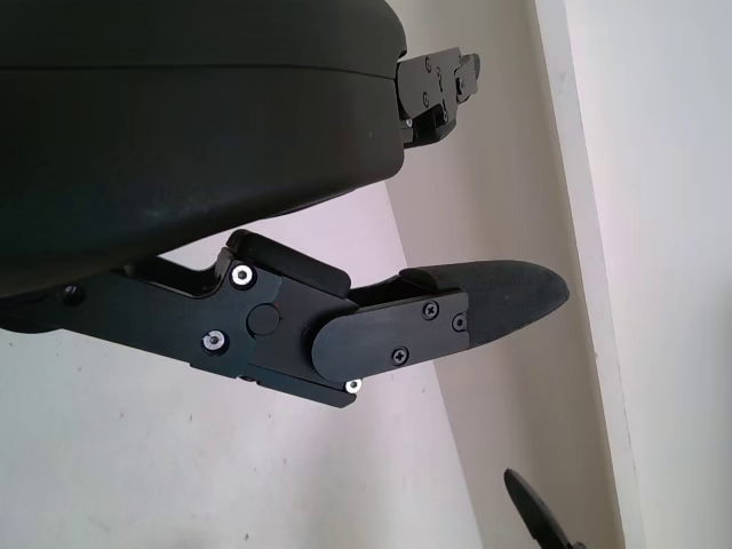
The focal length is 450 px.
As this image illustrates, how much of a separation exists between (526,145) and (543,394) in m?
0.322

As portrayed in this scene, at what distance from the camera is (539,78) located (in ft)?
1.550

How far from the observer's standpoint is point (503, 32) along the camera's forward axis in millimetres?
471

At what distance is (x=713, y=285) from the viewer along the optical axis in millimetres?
488

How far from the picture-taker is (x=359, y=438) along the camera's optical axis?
0.375m

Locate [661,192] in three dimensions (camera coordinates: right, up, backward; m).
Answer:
(0.318, 0.083, -0.477)

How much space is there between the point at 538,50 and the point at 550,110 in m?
0.062

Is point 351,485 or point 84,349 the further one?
point 351,485

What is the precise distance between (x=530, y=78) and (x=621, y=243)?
20.9cm

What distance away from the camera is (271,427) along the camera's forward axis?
0.902ft

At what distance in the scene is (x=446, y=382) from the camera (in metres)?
0.628

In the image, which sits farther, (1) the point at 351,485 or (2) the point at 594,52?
(2) the point at 594,52

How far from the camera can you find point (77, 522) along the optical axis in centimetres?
16.4

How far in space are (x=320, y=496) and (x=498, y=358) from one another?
35.4 cm

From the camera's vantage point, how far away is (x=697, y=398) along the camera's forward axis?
52.8cm

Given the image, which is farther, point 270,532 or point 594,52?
point 594,52

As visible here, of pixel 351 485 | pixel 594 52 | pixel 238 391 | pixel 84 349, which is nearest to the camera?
pixel 84 349

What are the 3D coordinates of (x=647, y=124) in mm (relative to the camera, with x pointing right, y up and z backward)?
(294, 152, -462)

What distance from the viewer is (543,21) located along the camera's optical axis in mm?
440

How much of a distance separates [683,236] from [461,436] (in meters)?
0.384

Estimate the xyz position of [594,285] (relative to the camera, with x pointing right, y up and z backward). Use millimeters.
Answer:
(253, -17, -494)

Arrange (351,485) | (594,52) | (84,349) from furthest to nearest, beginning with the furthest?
(594,52)
(351,485)
(84,349)

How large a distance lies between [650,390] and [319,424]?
439 millimetres
